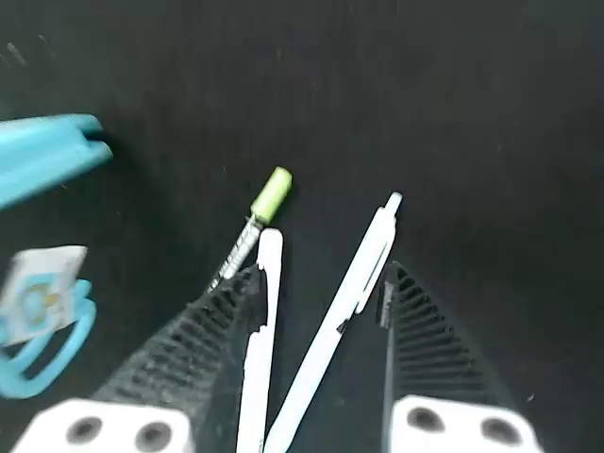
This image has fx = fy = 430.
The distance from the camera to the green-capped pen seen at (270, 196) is 214 millimetres.
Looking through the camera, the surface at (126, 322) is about 218 millimetres away.
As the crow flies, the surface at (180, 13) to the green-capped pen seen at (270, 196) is 117 millimetres.
